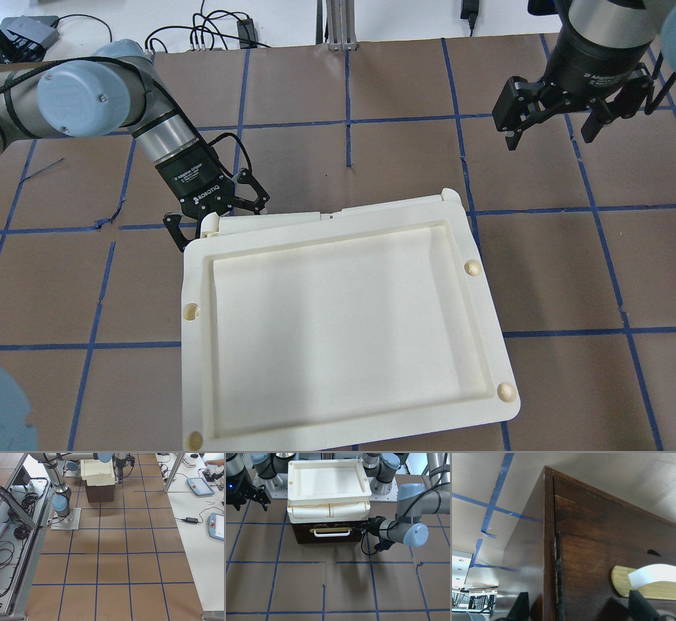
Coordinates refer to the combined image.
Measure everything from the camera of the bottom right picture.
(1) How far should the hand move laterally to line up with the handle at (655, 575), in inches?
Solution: 3.1 inches right
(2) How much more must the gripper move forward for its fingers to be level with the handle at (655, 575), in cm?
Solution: about 0.7 centimetres
